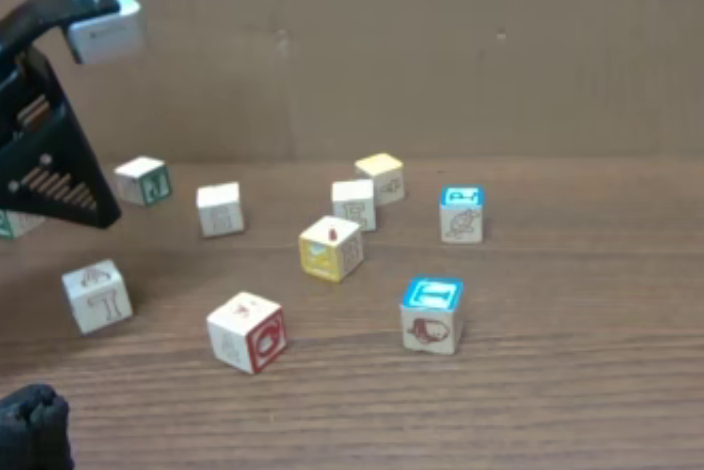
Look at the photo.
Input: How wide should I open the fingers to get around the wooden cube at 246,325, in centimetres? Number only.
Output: 4.4
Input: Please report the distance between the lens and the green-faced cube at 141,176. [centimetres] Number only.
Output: 56.7
